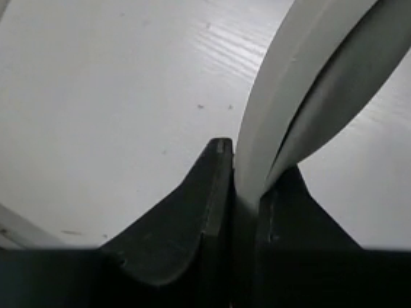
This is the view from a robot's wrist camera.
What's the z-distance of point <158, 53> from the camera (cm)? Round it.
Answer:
50cm
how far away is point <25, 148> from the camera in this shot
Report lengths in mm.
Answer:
539mm
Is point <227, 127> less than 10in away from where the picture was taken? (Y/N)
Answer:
N
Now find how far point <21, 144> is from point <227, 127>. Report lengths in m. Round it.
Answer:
0.19m
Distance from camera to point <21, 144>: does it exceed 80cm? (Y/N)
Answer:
N
